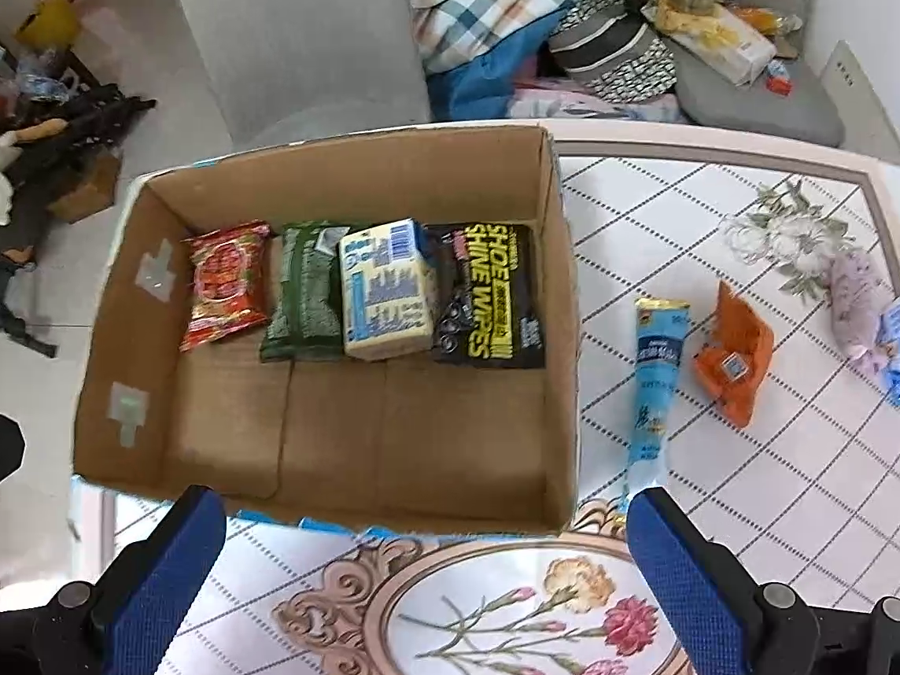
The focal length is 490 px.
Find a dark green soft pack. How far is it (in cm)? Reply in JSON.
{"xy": [307, 326], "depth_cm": 35.3}
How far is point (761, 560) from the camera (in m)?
0.283
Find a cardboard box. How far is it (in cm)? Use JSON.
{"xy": [408, 444], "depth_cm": 34.6}
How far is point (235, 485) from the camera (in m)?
0.357
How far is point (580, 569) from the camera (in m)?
0.310
